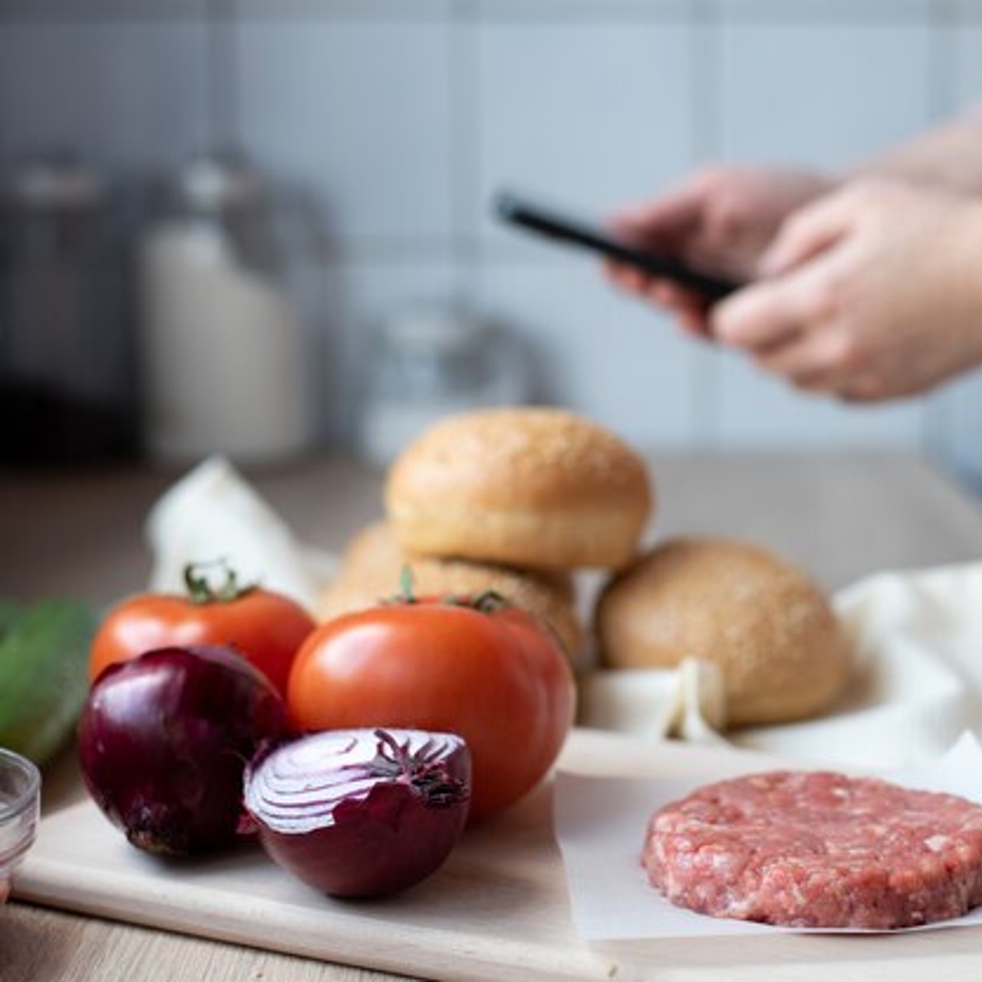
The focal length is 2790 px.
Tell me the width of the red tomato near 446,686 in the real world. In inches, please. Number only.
3.4
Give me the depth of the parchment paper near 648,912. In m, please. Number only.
0.809
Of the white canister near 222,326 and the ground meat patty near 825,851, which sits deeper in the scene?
white canister
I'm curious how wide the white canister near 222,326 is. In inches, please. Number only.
4.1
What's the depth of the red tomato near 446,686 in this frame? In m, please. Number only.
0.856
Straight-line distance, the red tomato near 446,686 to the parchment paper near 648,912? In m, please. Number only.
0.100
